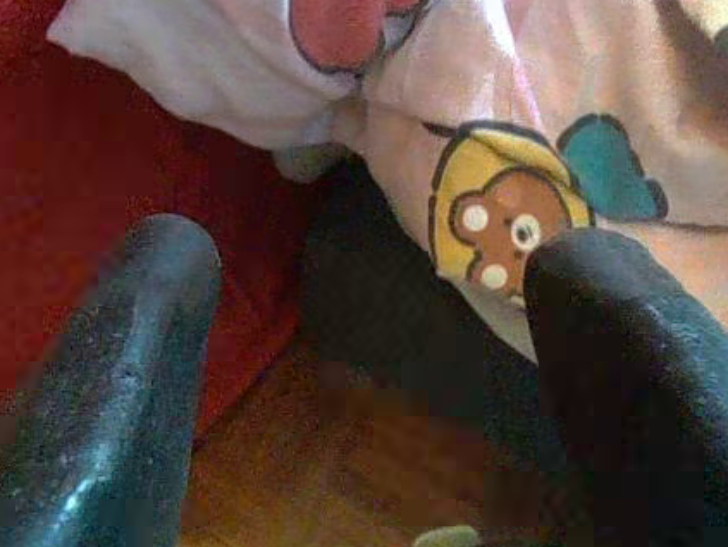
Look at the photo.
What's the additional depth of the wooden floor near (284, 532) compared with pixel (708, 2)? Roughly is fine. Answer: ~35cm
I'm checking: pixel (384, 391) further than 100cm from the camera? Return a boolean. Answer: false
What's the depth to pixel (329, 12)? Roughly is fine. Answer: ~25cm
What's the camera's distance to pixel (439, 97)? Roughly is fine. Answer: ~27cm
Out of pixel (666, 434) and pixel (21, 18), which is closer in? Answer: pixel (666, 434)
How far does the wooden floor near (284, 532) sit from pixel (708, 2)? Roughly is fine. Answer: ~49cm
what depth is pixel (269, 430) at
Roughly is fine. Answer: ~60cm
